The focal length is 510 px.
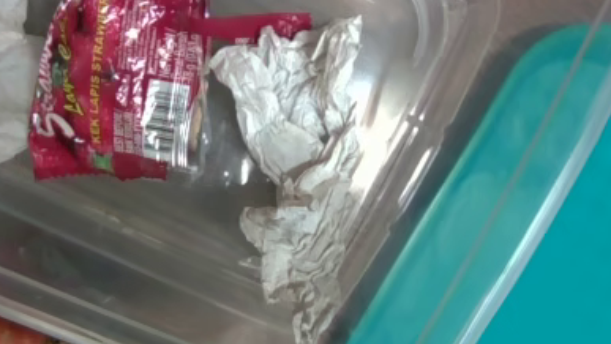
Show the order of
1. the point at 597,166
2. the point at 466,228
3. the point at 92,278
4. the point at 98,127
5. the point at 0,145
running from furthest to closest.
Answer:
the point at 597,166 → the point at 466,228 → the point at 92,278 → the point at 98,127 → the point at 0,145

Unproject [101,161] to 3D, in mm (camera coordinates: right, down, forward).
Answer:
(-78, -4, 193)

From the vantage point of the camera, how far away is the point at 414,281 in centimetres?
24.5

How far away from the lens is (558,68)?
0.792ft

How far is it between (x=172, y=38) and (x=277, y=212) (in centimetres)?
8.0

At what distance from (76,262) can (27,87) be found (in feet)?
0.26

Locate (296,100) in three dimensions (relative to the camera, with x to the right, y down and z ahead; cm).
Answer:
(-0.4, -2.9, 21.6)

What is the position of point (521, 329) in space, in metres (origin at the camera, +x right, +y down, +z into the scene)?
(0.116, 0.085, 0.278)

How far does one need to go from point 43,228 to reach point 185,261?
63mm

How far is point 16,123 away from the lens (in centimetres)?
17.6

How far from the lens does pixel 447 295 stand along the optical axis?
163 millimetres

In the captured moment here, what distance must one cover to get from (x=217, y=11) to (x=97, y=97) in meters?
0.06

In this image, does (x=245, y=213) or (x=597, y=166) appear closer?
(x=245, y=213)

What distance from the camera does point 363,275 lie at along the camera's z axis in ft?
0.81

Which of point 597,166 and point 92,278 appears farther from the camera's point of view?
point 597,166

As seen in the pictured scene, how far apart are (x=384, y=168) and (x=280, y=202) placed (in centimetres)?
6.4

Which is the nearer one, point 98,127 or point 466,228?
point 98,127

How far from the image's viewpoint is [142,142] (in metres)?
0.21

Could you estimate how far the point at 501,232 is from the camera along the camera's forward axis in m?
0.16

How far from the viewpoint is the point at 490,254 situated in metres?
0.16

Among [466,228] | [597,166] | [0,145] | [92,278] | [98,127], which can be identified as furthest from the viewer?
[597,166]

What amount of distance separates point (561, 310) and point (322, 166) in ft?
0.55

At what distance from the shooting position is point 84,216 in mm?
219
